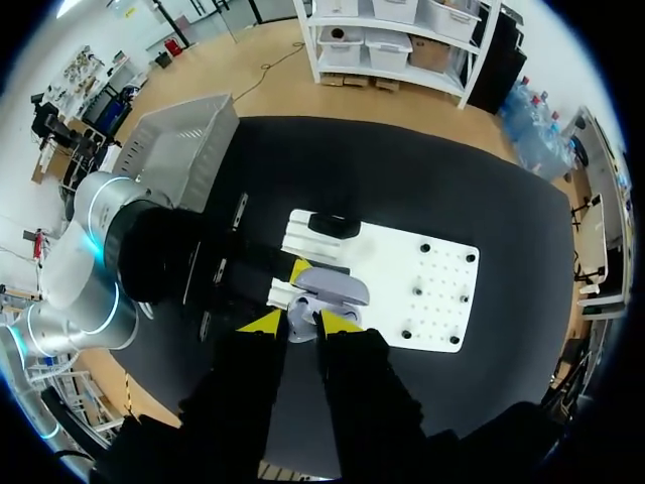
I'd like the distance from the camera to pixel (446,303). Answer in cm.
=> Seen from the camera, pixel (446,303) lies at a depth of 24cm.
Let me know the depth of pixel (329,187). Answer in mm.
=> From the viewpoint of this photo, pixel (329,187) is 320mm away.
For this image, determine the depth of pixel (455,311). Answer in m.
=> Along the camera's viewing axis, pixel (455,311) is 0.24m out.
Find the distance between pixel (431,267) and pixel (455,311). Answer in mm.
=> Straight-line distance, pixel (431,267) to pixel (455,311): 76mm.
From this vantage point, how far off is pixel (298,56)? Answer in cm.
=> The depth of pixel (298,56) is 153cm.
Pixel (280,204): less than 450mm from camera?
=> Yes
